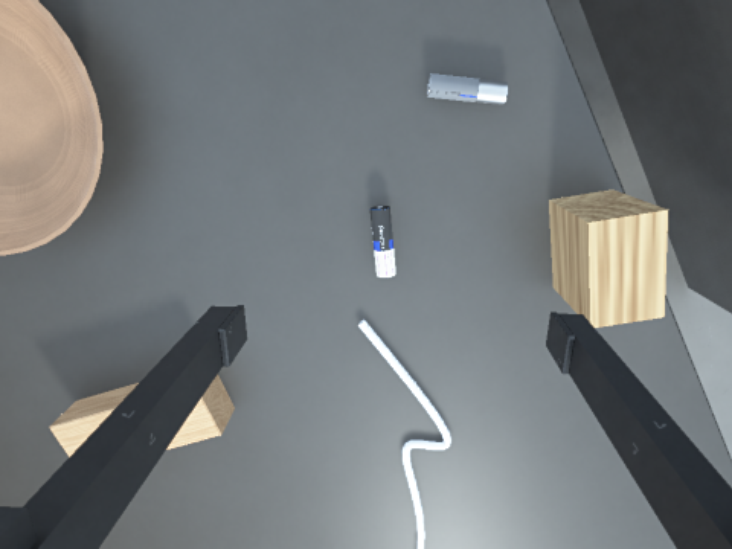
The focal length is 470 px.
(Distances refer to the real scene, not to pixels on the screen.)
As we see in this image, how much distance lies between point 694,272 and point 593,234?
1061 mm

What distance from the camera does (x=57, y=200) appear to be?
0.328 meters

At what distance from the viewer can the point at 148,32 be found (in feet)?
0.995

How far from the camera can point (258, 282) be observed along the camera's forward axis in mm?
357

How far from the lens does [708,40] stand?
656 millimetres

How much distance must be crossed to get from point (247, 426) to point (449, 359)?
179 millimetres

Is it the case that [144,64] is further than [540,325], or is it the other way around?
[540,325]

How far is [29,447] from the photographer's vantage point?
417 mm

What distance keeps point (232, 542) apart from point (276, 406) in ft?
0.520

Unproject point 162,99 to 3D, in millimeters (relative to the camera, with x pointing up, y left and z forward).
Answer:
(114, 132, 316)

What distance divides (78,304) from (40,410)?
0.108 meters

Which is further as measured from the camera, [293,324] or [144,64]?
[293,324]

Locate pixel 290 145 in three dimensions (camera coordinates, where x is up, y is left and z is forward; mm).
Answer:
(88, 50, 322)

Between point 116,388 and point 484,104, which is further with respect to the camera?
point 116,388

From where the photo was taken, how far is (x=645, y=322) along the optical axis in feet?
1.160

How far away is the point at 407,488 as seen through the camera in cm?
41.8

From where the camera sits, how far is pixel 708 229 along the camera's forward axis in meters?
0.922
